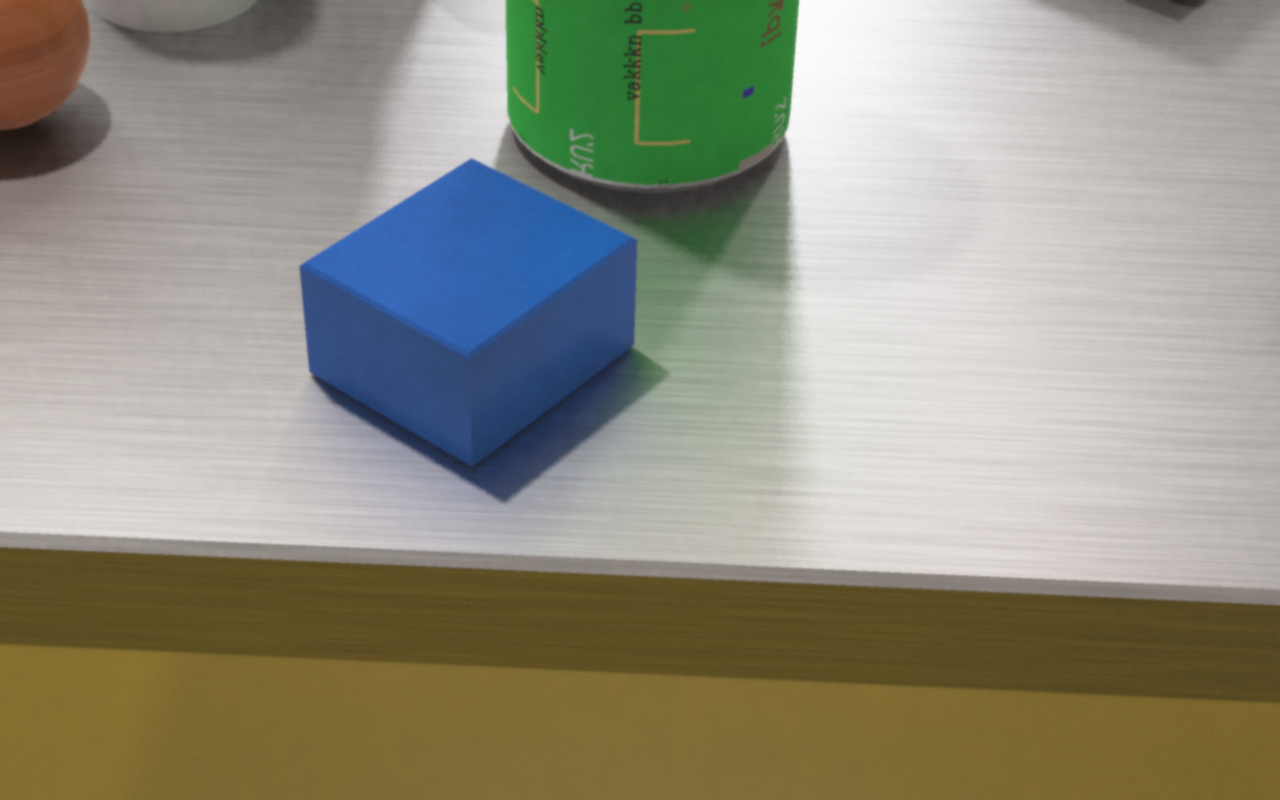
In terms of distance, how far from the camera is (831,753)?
1.459 m

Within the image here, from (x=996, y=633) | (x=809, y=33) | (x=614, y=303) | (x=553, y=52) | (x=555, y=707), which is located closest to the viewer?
(x=996, y=633)

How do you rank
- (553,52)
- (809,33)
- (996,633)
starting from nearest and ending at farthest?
(996,633) → (553,52) → (809,33)

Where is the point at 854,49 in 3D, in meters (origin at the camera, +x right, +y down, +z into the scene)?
(0.053, -0.087, 0.542)

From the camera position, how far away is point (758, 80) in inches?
18.87

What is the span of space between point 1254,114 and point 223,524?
0.269m

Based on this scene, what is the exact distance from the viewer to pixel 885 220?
0.486 meters

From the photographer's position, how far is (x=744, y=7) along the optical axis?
46.4 cm

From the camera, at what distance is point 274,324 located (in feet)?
1.482

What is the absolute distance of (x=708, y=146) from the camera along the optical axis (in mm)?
482

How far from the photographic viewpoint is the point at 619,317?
1.440 ft

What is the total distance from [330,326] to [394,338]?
0.019 m

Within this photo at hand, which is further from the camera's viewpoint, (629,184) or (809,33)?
(809,33)

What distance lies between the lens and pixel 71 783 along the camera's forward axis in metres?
1.423

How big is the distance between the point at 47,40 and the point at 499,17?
4.63 inches

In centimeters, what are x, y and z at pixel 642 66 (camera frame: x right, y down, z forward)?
(0.1, -7.1, 46.6)

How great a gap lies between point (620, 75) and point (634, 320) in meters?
0.058

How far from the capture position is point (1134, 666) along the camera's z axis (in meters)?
0.411

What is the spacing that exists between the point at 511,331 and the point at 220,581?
7.1cm

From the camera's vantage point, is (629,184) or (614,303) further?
(629,184)

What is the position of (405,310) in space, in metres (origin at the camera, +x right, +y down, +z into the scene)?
(-0.044, -0.017, 0.411)

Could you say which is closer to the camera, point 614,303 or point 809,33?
point 614,303

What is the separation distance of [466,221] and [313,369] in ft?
0.140
